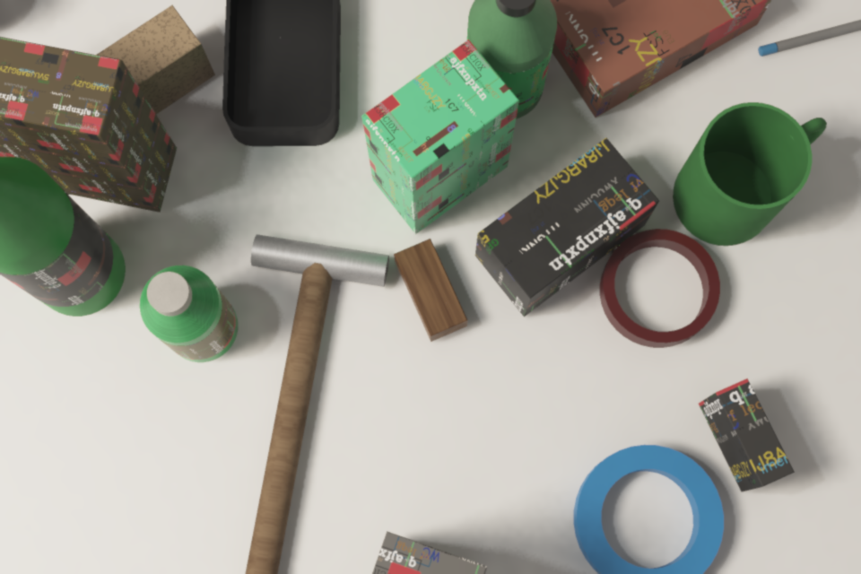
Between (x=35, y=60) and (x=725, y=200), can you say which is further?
(x=725, y=200)

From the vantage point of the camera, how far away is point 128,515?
3.253 feet

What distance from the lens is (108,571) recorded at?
0.982 meters

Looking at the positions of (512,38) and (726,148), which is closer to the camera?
(512,38)

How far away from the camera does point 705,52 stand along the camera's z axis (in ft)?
3.499

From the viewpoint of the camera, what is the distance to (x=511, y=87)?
3.242ft

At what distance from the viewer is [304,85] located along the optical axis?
1.067m

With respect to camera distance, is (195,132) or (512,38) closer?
(512,38)

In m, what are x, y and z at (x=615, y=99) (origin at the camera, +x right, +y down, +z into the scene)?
(0.155, -0.157, 1.042)

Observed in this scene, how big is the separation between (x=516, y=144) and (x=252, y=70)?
23.5cm

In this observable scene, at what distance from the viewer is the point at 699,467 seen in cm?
97.3

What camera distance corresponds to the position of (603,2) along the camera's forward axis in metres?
1.022

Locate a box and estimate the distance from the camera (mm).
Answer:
[440, 135], 896 mm

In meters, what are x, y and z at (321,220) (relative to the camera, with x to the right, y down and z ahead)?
(-0.091, -0.056, 1.044)

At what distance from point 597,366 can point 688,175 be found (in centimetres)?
17.0

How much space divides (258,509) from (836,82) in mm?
603

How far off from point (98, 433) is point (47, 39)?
0.348 m

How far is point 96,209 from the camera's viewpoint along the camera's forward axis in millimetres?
1047
